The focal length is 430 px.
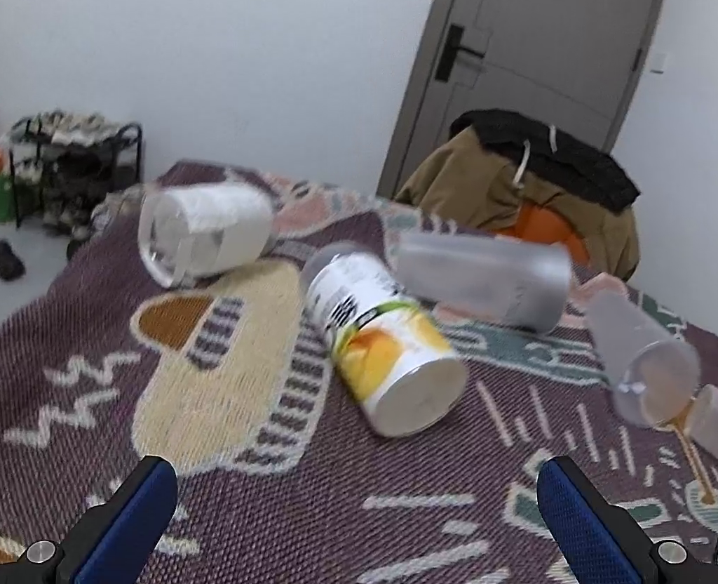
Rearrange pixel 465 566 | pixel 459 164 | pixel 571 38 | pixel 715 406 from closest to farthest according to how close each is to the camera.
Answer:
pixel 465 566, pixel 715 406, pixel 459 164, pixel 571 38

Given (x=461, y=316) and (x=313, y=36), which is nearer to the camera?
(x=461, y=316)

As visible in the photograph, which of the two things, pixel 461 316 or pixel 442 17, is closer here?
pixel 461 316

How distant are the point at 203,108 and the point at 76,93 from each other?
64.3 centimetres

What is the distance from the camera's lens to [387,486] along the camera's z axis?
212 mm

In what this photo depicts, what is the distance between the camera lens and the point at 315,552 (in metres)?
0.17

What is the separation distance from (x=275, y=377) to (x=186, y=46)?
165.3cm

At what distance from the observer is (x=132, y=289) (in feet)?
0.93

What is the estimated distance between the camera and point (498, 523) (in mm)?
204

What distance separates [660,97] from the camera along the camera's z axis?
1.22 meters

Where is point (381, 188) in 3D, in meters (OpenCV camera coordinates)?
(0.092, -0.418, 1.711)

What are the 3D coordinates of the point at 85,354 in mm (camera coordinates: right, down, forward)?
(-165, 34, 222)

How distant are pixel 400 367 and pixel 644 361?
0.716 ft

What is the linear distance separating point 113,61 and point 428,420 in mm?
1889

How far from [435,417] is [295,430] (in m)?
0.08

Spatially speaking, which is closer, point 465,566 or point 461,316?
point 465,566

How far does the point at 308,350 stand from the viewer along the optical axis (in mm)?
289

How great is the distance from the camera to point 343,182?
5.595 feet

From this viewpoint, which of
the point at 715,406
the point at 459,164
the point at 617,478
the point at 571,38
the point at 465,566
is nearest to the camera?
the point at 465,566

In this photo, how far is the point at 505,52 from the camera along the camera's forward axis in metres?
1.39

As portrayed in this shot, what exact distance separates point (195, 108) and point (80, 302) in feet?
5.18

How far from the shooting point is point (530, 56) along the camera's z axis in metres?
1.39

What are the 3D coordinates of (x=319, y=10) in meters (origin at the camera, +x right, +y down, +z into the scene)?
(-0.140, -1.040, 1.339)
